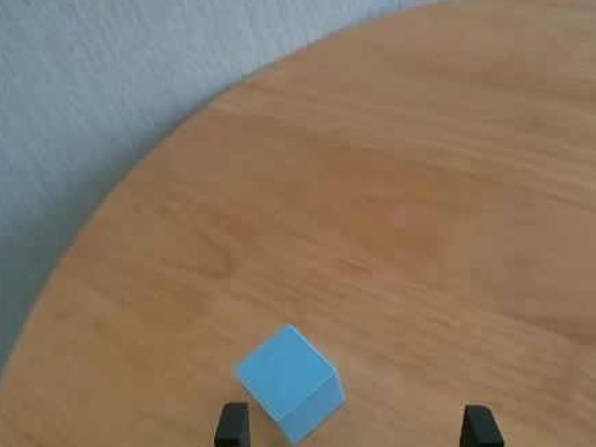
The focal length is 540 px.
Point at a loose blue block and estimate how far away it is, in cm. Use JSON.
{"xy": [289, 383], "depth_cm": 20.6}
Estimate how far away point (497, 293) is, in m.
0.249
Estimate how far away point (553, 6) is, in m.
0.372
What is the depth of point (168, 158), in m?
0.347
